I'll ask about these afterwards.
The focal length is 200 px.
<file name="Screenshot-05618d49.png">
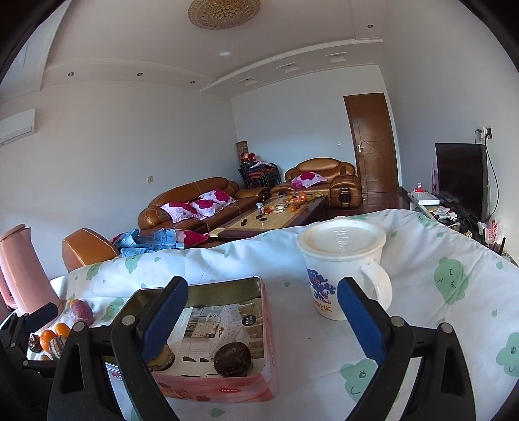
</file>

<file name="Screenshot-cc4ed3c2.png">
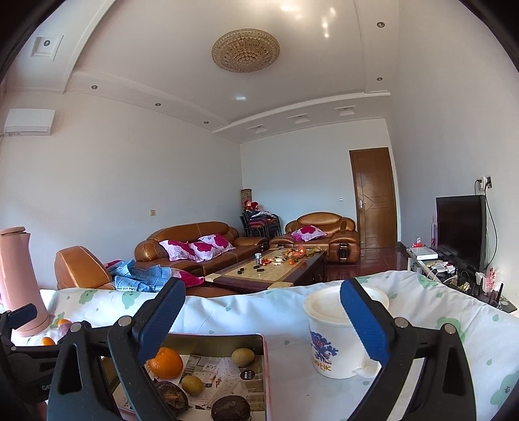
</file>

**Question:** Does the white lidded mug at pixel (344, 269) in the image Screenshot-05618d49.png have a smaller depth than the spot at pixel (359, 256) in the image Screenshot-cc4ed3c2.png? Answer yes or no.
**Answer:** Yes.

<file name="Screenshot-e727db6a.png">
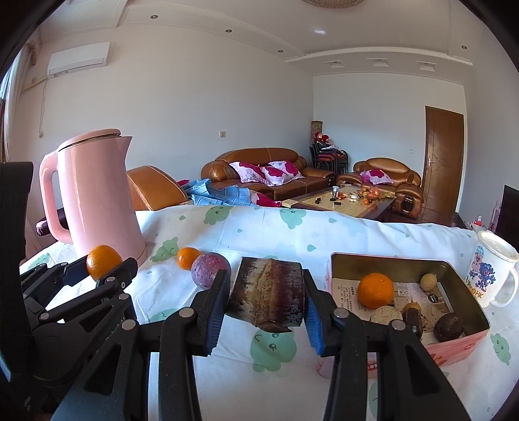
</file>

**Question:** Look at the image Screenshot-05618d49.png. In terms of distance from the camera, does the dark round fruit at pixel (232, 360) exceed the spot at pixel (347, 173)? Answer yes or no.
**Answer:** No.

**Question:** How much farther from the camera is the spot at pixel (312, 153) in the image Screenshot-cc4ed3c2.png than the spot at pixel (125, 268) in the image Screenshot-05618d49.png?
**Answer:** 3.82 m.

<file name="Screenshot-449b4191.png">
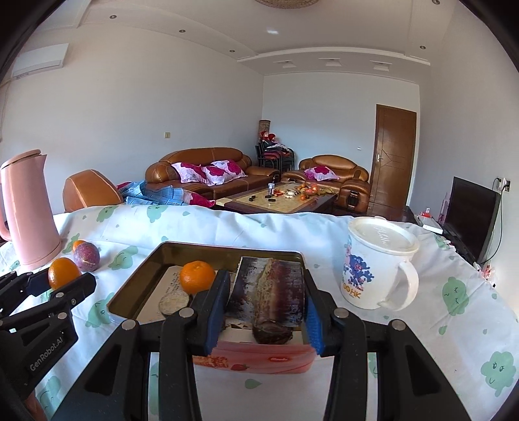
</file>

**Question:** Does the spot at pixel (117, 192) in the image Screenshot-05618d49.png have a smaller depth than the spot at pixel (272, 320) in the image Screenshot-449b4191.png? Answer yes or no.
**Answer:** No.

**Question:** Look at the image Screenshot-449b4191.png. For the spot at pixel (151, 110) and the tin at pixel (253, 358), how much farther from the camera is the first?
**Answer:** Around 2.02 m.

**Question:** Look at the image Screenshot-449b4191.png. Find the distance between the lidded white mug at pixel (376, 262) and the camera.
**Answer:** Around 0.19 m.

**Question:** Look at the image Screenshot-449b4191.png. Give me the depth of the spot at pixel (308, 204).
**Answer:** Around 1.75 m.

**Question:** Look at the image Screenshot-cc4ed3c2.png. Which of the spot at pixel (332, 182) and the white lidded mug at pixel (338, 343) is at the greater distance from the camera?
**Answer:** The spot at pixel (332, 182).

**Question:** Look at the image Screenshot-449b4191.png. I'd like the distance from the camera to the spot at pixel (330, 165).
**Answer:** Around 3.52 m.

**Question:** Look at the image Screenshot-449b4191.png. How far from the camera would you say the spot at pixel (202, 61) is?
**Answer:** Around 2.47 m.

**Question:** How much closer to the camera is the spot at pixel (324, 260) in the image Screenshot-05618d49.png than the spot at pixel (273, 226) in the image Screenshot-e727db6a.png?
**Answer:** 0.15 m.

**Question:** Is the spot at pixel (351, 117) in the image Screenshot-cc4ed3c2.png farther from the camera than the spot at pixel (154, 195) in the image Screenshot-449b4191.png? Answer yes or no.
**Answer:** Yes.

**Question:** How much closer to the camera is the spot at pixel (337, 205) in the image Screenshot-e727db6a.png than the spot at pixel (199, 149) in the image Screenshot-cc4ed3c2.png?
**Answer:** 2.04 m.

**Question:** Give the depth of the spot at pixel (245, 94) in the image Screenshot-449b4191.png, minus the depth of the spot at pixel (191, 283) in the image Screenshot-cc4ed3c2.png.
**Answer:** 2.16 m.

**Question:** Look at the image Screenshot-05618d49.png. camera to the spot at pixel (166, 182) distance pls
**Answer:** Around 2.87 m.

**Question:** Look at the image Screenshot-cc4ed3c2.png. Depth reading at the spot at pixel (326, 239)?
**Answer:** Around 3.24 m.

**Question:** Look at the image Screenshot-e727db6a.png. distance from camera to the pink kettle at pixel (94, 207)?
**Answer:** Around 0.21 m.

